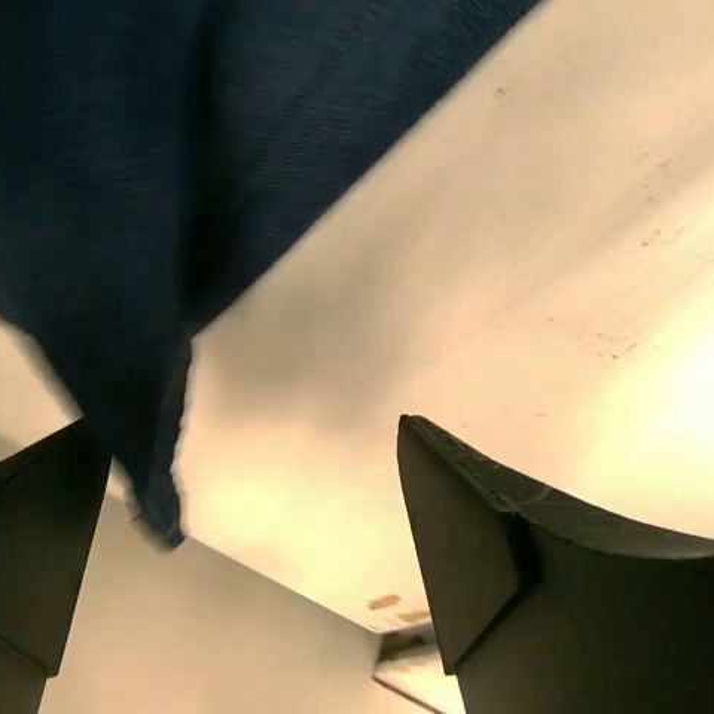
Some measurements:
### Quick one: lateral offset from the jaws to the denim at (x=97, y=164)?
36mm to the left

### Along the gripper's forward direction, how far do the fingertips have left to the denim at (x=97, y=164)?
44mm

